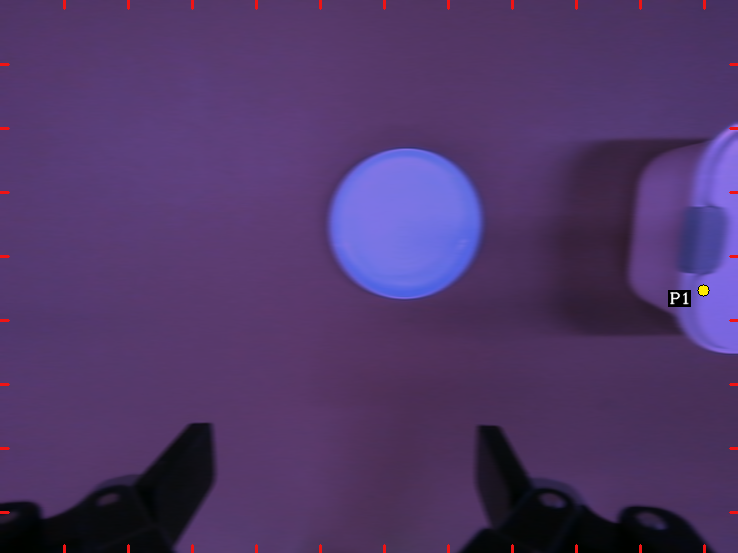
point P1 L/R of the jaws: right
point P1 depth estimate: 44 centimetres
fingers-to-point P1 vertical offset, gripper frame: up: 3 centimetres
